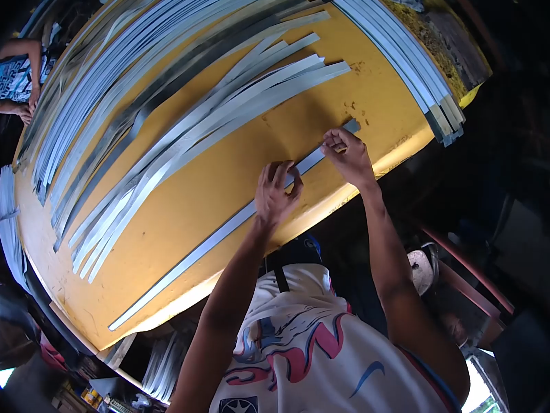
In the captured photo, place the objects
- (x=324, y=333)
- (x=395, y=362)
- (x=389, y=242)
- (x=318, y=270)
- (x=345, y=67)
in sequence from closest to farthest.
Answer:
(x=395, y=362)
(x=324, y=333)
(x=389, y=242)
(x=345, y=67)
(x=318, y=270)

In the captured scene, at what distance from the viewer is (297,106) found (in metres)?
0.44

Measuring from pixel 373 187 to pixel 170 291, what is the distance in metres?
0.61

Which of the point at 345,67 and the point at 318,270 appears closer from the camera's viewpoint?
the point at 345,67

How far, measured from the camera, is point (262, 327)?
0.35 metres

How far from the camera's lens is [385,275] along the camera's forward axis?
1.177ft

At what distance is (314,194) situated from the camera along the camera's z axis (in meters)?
0.47

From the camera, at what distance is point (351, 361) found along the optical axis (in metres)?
0.20

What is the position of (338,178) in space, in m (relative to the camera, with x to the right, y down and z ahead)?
(0.144, -0.064, 0.467)

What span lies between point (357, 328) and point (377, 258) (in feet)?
0.56

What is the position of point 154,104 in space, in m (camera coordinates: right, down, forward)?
(-0.282, -0.245, 0.399)

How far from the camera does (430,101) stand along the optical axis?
1.311 feet

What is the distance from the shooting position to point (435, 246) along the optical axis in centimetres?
84.6

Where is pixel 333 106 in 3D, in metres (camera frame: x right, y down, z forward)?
(0.132, -0.232, 0.435)

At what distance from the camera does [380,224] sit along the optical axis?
0.36 m

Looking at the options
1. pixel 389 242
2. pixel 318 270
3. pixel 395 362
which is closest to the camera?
pixel 395 362

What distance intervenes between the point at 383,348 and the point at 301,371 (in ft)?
0.36

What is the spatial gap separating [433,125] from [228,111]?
537 millimetres

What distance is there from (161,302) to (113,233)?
0.864ft

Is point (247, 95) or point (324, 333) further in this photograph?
point (247, 95)

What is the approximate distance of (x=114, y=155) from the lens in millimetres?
456

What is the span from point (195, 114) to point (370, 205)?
42.2cm
